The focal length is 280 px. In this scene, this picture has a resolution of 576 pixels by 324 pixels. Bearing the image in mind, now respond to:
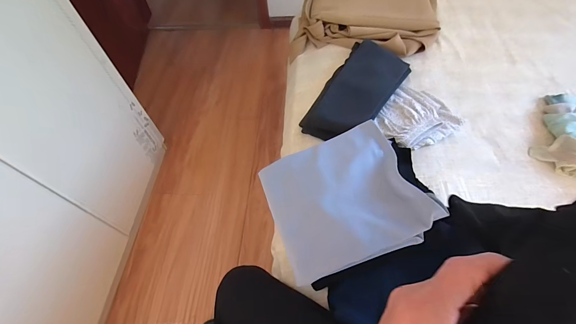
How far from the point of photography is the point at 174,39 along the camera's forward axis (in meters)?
1.634

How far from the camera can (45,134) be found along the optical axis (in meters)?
0.751

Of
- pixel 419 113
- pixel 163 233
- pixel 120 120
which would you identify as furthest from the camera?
pixel 163 233

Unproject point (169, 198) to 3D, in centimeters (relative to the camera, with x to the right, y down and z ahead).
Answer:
(-50.9, 15.8, 122.3)

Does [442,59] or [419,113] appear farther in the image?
[442,59]

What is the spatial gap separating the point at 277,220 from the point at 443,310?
398mm

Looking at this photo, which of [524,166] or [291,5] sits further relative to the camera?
[291,5]

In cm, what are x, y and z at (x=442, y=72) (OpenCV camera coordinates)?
(43.4, -25.1, 79.9)

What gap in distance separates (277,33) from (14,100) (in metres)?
1.184

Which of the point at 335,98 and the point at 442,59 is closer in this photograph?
the point at 335,98

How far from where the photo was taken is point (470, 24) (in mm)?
879

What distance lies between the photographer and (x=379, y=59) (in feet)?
2.407

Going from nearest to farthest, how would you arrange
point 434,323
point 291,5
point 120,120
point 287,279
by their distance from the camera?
point 434,323, point 287,279, point 120,120, point 291,5

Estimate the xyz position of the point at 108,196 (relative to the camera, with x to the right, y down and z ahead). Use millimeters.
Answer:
(-617, 120, 980)

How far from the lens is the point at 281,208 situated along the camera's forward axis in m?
0.540

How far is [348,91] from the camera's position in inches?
27.05

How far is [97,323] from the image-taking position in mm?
933

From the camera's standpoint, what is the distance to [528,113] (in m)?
0.709

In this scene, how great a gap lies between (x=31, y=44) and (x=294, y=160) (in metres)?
0.710

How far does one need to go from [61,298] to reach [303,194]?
0.807 m

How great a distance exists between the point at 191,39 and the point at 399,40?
1265 millimetres

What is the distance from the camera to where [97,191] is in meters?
0.927

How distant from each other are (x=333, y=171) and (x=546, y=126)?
545 mm
